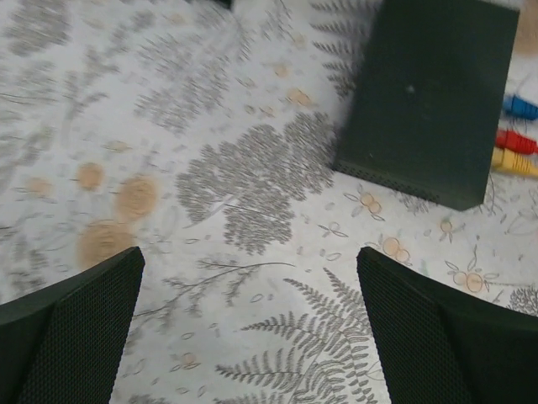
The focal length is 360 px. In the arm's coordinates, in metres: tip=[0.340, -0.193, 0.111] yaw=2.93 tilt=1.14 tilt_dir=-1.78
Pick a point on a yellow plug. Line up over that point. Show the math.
Yellow plug: pixel (510, 163)
Where the gripper would land: (252, 272)
Gap right in the image ≈ 0.180 m
Gap up in the image ≈ 0.073 m
Image right, in the arm's axes = (cos(yaw), sin(yaw)) = (cos(2.93), sin(2.93)) = (-0.978, 0.210)
Image up, in the arm's axes = (-sin(yaw), cos(yaw)) = (-0.210, -0.978)
Move = gap right × image right + gap up × image up = 0.180 × (-0.978, 0.210) + 0.073 × (-0.210, -0.978) = (-0.191, -0.034) m
New position = tip + move = (0.340, -0.193) + (-0.191, -0.034) = (0.149, -0.227) m
Distance to move = √((-0.191)² + (-0.034)²) = 0.194 m
Already lined up (within 0.02 m)? 0.194 ≥ 0.02, so no
